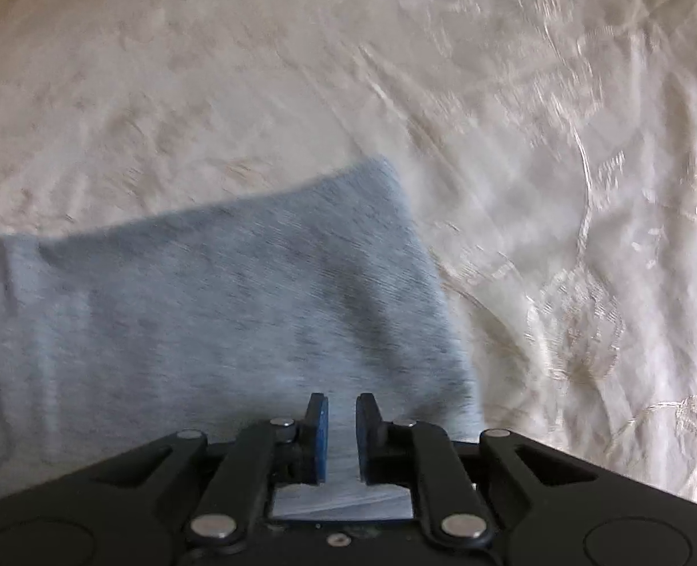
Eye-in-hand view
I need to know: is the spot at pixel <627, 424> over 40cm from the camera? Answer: No
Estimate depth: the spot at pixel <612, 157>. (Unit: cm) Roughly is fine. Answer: 22cm
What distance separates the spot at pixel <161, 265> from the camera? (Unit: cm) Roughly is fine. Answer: 22cm
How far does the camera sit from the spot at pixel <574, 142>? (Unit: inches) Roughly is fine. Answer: 9in
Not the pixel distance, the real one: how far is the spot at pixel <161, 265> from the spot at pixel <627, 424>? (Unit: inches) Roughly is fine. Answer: 10in
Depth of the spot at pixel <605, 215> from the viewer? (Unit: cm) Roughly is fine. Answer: 20cm
